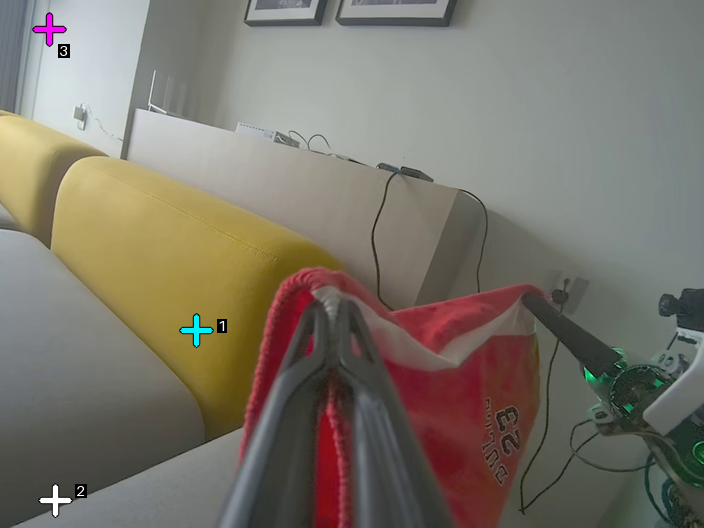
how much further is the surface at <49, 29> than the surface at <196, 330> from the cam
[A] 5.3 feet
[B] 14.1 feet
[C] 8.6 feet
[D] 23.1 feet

A

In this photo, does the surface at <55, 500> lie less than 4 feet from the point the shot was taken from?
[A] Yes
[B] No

A

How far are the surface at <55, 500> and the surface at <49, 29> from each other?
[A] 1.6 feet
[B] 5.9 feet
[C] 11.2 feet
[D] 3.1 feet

C

